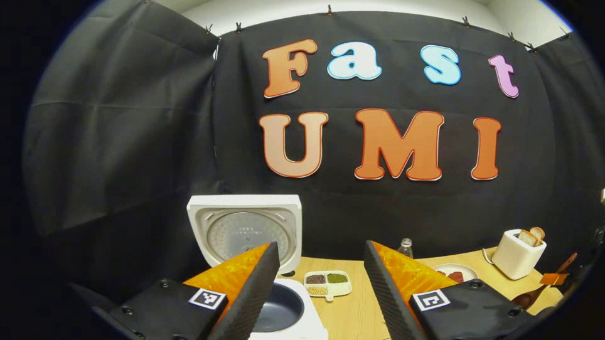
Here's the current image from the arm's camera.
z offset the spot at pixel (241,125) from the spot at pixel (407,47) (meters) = 0.403
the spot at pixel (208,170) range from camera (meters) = 1.016
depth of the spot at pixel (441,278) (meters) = 0.073
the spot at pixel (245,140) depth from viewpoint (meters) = 1.053
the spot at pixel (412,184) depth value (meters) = 0.705
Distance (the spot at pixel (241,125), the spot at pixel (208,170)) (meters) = 0.339
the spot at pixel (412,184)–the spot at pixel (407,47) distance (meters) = 0.682
